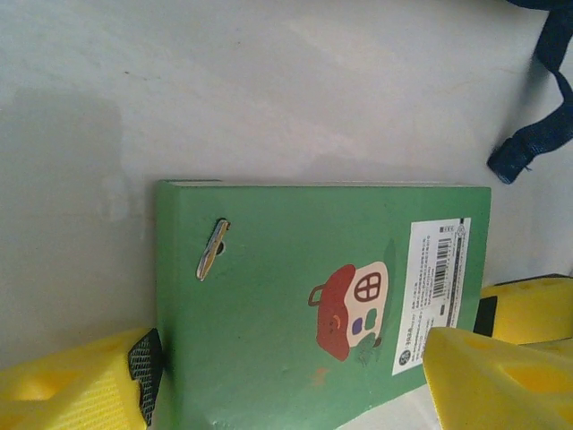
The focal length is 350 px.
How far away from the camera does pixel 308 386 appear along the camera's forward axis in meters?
0.12

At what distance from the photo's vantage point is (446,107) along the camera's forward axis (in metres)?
0.15

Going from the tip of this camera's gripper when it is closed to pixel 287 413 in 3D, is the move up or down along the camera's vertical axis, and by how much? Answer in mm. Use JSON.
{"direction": "down", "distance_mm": 29}

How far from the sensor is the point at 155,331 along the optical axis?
0.09 meters

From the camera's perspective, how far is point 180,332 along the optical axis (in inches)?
3.45

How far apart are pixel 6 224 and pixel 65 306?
2.4 centimetres

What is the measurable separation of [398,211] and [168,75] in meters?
0.09

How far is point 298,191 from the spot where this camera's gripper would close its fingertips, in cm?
4.2

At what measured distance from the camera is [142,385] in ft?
0.28

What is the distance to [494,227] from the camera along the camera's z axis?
0.19m

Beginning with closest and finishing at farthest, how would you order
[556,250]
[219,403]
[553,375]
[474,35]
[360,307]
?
[553,375] < [219,403] < [360,307] < [474,35] < [556,250]

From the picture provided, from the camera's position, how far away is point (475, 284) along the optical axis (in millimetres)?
162

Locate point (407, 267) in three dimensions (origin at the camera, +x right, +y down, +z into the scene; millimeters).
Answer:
(46, 20, 133)

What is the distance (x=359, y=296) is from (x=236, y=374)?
0.157 feet

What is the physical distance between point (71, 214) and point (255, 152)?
53 millimetres

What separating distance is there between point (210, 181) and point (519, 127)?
0.18 meters

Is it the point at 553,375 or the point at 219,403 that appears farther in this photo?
the point at 219,403

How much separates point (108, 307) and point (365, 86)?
110 mm

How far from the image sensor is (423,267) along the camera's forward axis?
0.14 metres

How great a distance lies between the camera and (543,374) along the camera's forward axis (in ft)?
0.23

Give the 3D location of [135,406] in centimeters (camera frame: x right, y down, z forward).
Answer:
(-3.5, 4.4, 8.1)

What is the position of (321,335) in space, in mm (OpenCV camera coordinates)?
(11, 39, 114)

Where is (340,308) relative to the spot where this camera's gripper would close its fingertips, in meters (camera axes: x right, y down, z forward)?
(0.016, -0.004, 0.023)

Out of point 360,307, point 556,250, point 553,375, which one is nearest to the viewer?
point 553,375

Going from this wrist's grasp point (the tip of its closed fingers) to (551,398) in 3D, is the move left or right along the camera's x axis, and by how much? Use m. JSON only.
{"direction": "right", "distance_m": 0.044}

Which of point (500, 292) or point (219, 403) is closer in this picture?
point (219, 403)

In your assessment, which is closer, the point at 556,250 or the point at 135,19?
the point at 135,19
